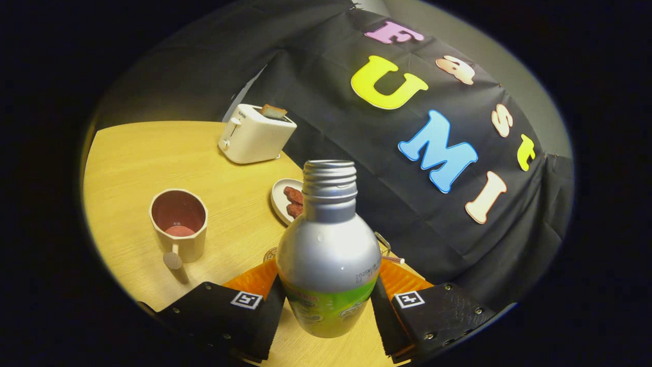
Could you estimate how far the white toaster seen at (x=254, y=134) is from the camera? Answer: 43.1 cm
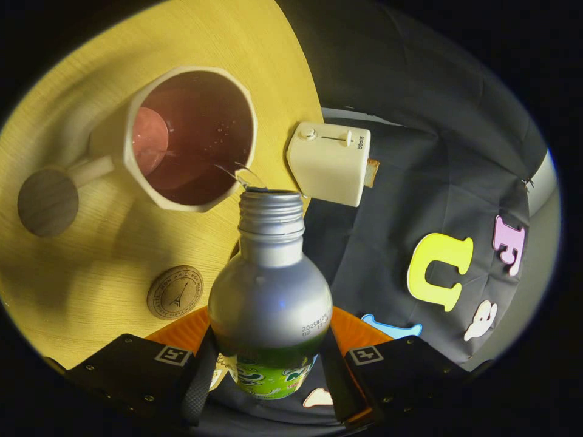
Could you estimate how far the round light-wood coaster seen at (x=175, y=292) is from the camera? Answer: 22.1 cm
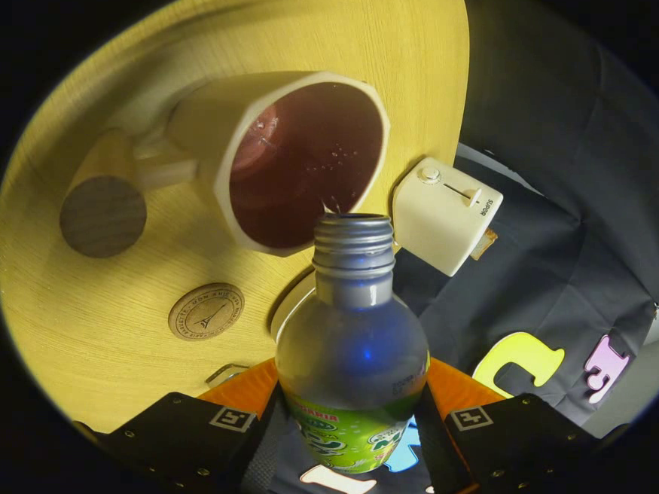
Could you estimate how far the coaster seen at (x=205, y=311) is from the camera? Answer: 25.1 cm
